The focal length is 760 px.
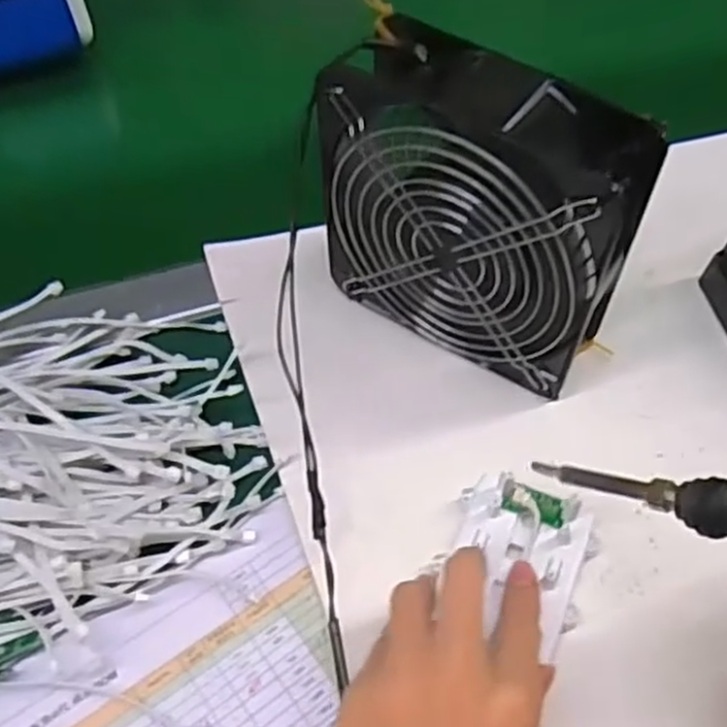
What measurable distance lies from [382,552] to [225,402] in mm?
120

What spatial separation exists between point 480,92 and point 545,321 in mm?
109

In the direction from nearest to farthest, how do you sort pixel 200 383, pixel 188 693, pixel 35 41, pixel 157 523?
pixel 188 693
pixel 157 523
pixel 200 383
pixel 35 41

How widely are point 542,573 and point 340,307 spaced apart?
0.197 m

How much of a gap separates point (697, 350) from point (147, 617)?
0.330 meters

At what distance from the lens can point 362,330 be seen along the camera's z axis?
44.6 centimetres

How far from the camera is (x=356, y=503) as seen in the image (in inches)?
14.64

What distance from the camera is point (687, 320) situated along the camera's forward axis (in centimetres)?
44.7

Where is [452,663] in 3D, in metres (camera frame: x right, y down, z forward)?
(0.032, 0.108, 0.264)

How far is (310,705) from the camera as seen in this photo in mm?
319

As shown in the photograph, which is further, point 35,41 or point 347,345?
point 35,41

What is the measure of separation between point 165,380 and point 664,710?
29.7 centimetres

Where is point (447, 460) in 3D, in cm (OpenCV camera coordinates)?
(4.4, 5.1, 39.1)

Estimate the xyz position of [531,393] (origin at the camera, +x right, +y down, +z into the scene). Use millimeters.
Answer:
(93, 17, 413)

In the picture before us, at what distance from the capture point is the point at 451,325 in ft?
1.335

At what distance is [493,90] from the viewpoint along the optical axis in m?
0.322

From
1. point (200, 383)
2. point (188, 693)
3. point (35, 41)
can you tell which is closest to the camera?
point (188, 693)

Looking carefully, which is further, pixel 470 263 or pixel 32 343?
pixel 32 343

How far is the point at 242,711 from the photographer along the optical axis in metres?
0.318

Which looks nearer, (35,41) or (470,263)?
(470,263)

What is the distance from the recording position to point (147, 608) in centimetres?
34.1

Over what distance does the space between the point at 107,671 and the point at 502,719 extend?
0.172 m

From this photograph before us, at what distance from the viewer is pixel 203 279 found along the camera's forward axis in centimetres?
46.0
